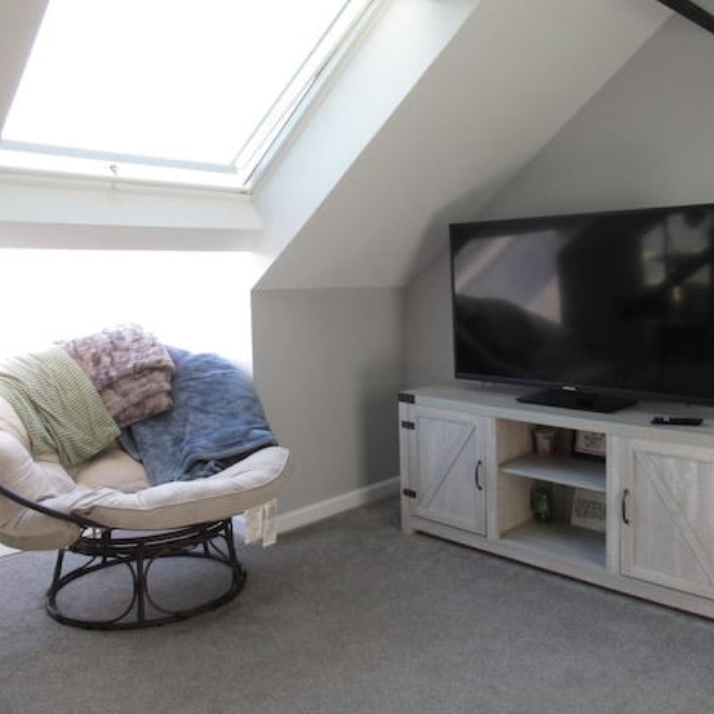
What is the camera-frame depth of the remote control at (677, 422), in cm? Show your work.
Opposite edges: (651, 420), (703, 422)
Physical size across the view: about 18.4 cm
Size in pixels = sqrt((703 - 651)^2 + (422 - 420)^2) = 52 px
Focal length: about 740 px
Distance = focal length * physical size / size in pixels = 740 * 18.4 / 52 = 261.8 cm
